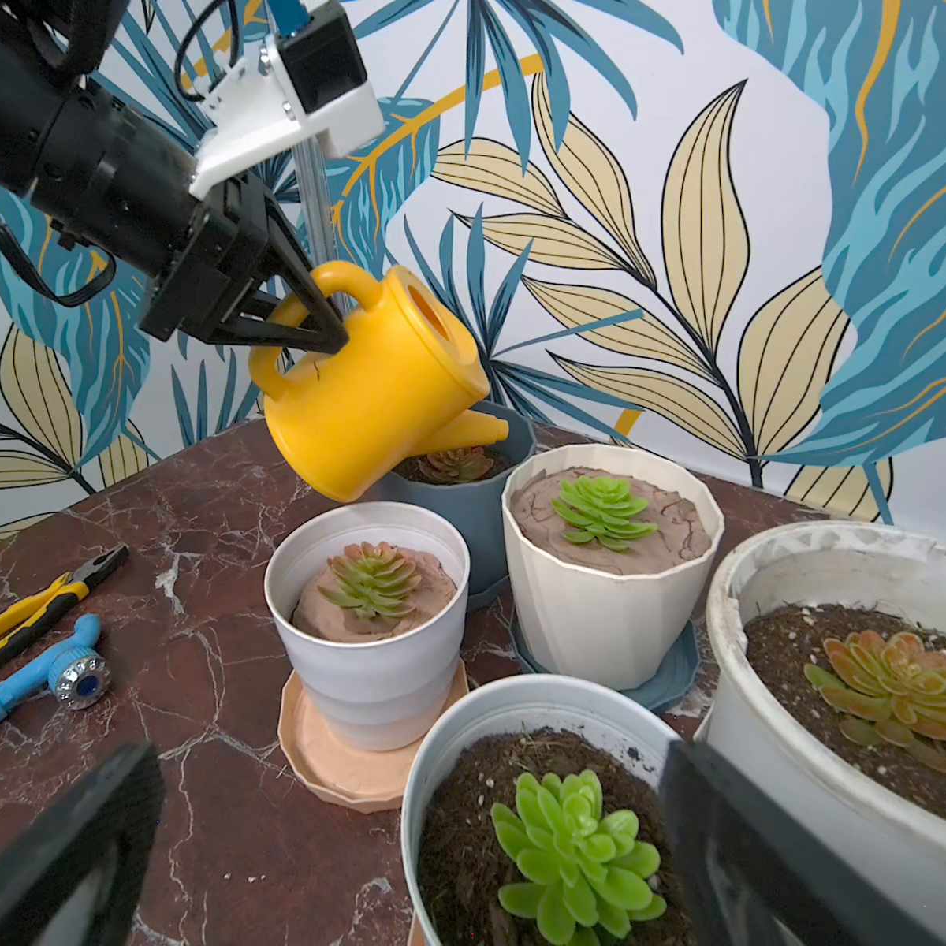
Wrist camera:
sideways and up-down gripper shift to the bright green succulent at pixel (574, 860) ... right by 0.06 metres, down by 0.12 metres
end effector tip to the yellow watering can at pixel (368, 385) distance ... 0.24 metres
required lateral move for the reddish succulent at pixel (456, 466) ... right
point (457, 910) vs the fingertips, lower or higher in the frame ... lower
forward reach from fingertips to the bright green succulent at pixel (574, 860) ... 0.05 metres
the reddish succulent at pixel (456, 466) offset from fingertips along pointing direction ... 0.33 metres
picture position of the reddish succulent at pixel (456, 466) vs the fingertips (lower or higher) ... higher
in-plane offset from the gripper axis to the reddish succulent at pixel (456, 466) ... right by 0.04 metres, down by 0.11 metres
